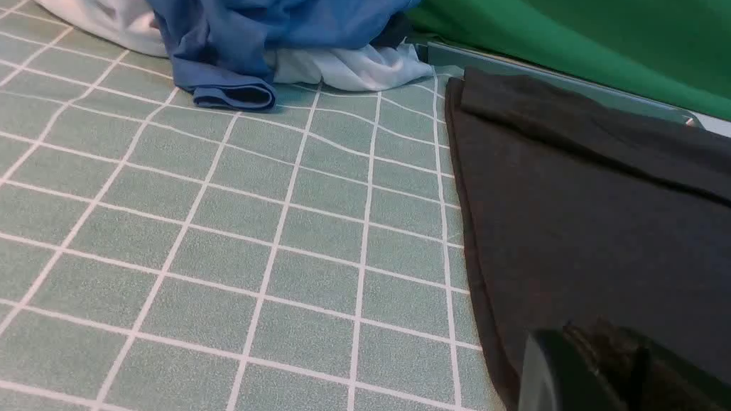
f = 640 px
Operator: Point (396, 400) is how far from the camera? Report lengths in centimeters.
Robot: approx. 28 cm
Operator: What's the depth to point (200, 329)? Report lengths in centimeters.
Robot: approx. 28 cm
Operator: Find the distance between point (448, 125) and the camera. Report lengths in centimeters.
Robot: approx. 51 cm
Operator: In this photo, does point (396, 245) lie less than 60 cm from the point the shot was taken from? (Y/N)
Robot: Y
Operator: Depth of point (507, 123) from the viewer? Report lengths in centimeters.
Robot: approx. 52 cm
